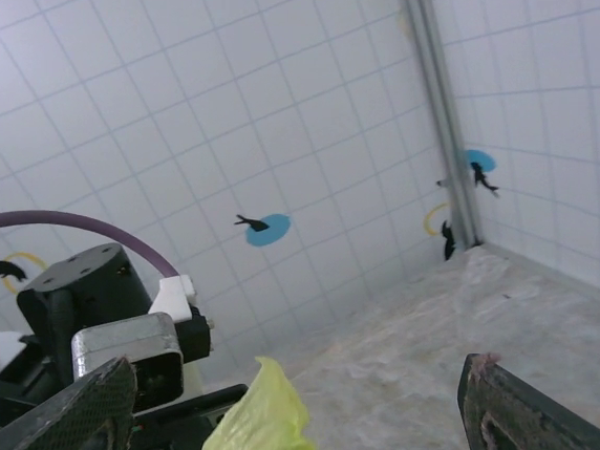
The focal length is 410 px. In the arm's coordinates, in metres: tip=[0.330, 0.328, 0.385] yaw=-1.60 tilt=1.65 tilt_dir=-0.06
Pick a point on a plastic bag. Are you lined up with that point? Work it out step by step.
Plastic bag: pixel (257, 443)
Where the gripper would land if it went straight down: below the image
Error right in the image: about -0.020 m
Error up in the image: about 0.007 m
Image right, in the arm's axes = (cos(yaw), sin(yaw)) = (cos(-1.60), sin(-1.60)) = (-0.029, -1.000)
Image up, in the arm's axes = (-sin(yaw), cos(yaw)) = (1.000, -0.029)
Move = error right * image right + error up * image up = -0.020 * (-0.029, -1.000) + 0.007 * (1.000, -0.029) = (0.008, 0.020) m
Goal = tip + move = (0.330, 0.328) + (0.008, 0.020) = (0.338, 0.348) m
Distance to move = sqrt(0.008^2 + 0.020^2) = 0.022 m
Lined up (within 0.02 m)? 0.022 >= 0.02, so no
